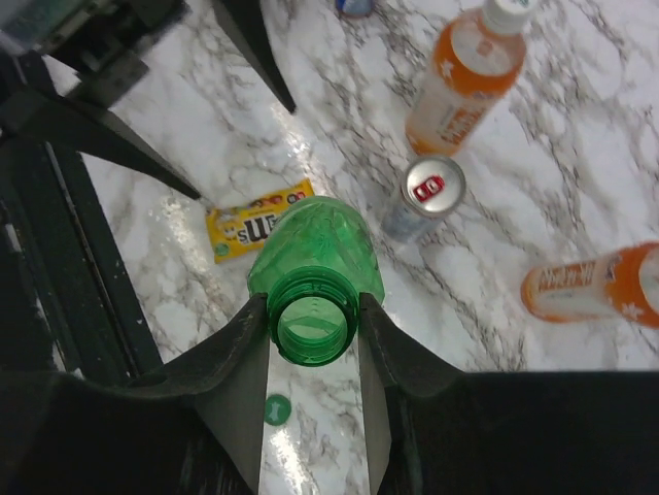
**Does the point at <358, 242> appear deeper in the image than the point at <96, 196>?**
no

**distance camera the point at <388, 399>
[cm]**
7.2 centimeters

**I want to know how far the point at <241, 170> is from the camera. [cm]**
46.1 centimeters

**Tell me the distance from the viewpoint to the point at <556, 76>. [cm]**
47.1 centimeters

**Taking 20 centimeters as the threshold, is the point at <288, 155> beyond it from the camera?**
yes

**Please tell me the depth of the point at <325, 440> as seen from the camera. [cm]**
41.9 centimeters

**Any idea how far the point at <358, 242> is from the point at <96, 196>? [cm]**
40.3 centimeters

